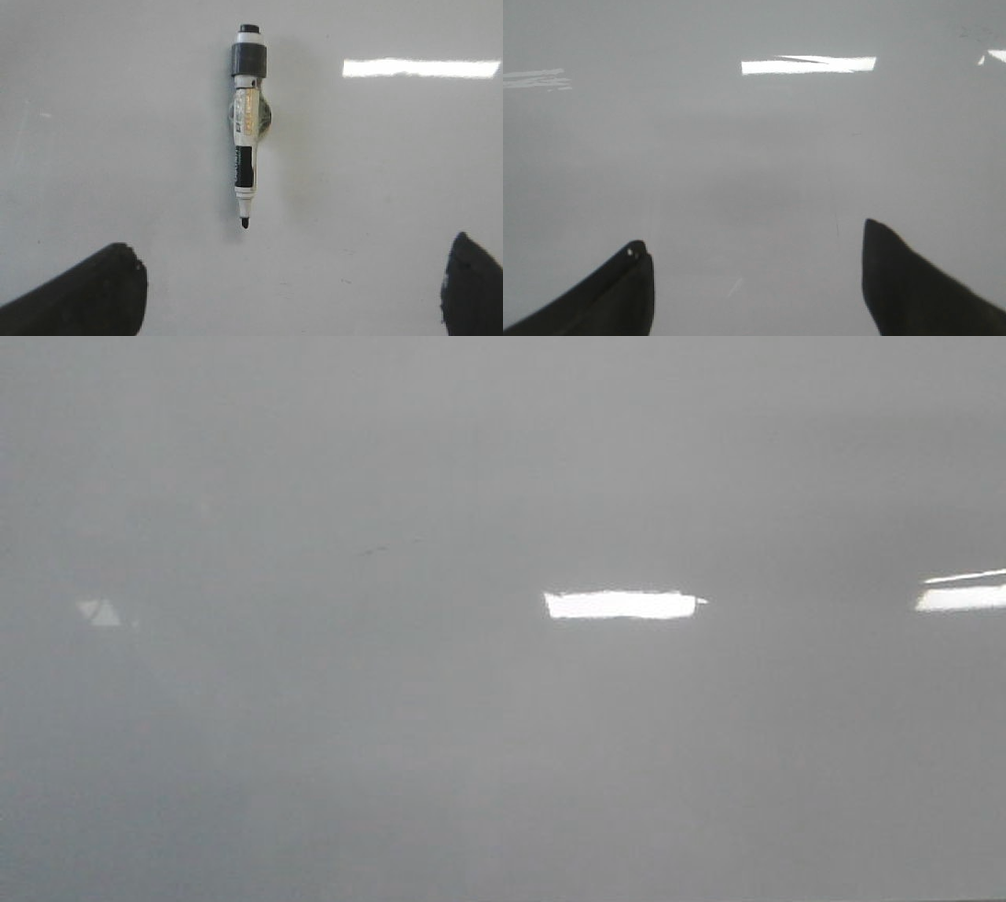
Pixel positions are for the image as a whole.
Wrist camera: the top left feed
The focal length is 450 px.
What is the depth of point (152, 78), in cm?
32.6
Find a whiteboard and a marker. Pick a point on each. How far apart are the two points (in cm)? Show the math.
Whiteboard: at (385, 188), depth ≈ 33.2 cm
Marker: at (247, 132), depth ≈ 30.5 cm
Gap across the image ≈ 10.7 cm
Depth gap = 33.2 − 30.5 = 2.7 cm
Straight-line distance = √(gap across the image² + depth gap²) = √(10.7² + 2.7²) = 11.0 cm
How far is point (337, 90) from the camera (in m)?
0.321
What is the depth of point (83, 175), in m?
0.339
